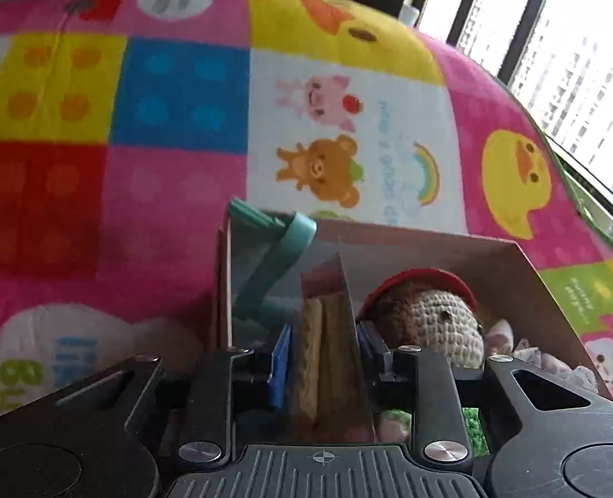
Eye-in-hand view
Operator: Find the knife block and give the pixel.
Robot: The camera can't see the knife block from here.
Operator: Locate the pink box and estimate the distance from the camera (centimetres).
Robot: (x=553, y=308), 22.5 cm
